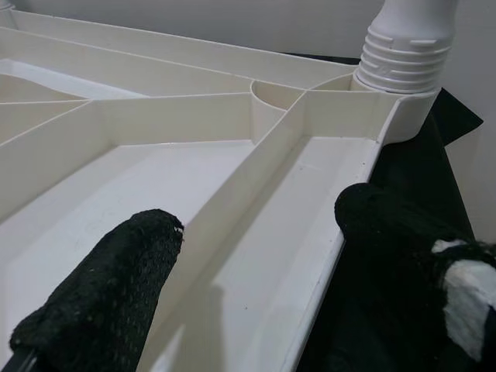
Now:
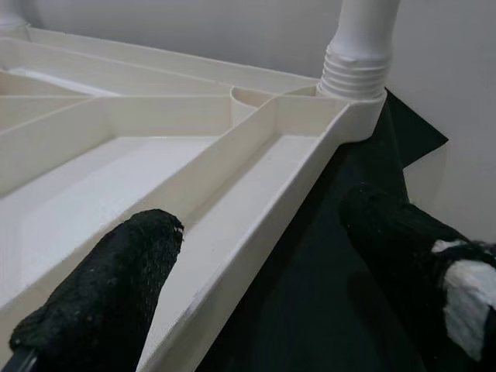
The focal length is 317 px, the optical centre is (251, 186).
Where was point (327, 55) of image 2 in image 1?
[369, 36]
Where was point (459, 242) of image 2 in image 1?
on the gripper
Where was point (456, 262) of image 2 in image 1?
on the gripper
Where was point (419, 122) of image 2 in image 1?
[454, 104]
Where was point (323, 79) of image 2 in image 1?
[362, 67]
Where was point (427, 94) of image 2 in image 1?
[465, 72]
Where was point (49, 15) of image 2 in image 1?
out of view
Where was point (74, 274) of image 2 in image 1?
on the gripper
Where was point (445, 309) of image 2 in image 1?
on the gripper
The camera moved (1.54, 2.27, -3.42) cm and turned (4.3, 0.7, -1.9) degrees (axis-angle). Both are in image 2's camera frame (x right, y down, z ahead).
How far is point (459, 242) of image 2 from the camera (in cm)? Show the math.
In image 1: it moves with the camera, so can't triangulate
Depth ≈ 6.3 cm
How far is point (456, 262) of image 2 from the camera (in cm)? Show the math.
In image 1: it moves with the camera, so can't triangulate
Depth ≈ 6.0 cm
